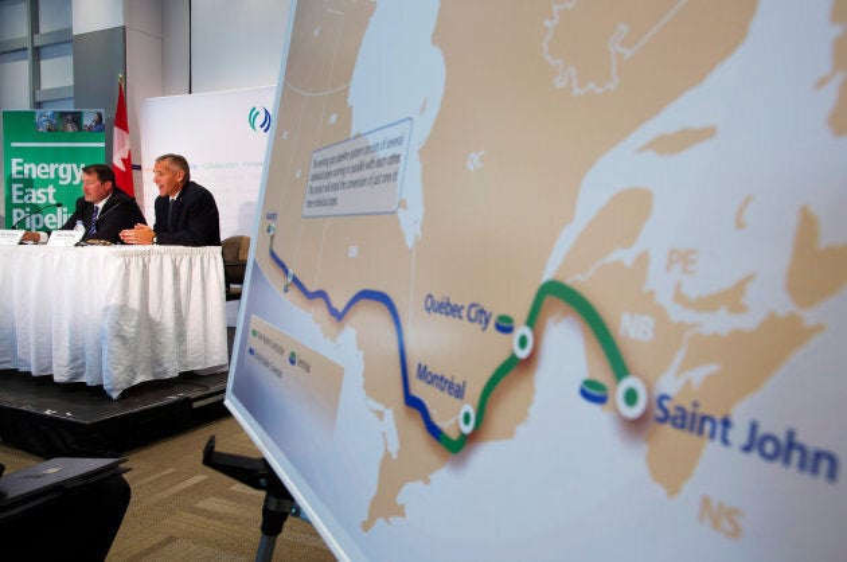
Does the man in dark suit near (101,207) surpass 1 ft in width?
A) No B) Yes
Answer: B
Looking at this photo, what's the depth of the man in dark suit near (101,207)?
A) 30.6 ft B) 15.0 ft
Answer: B
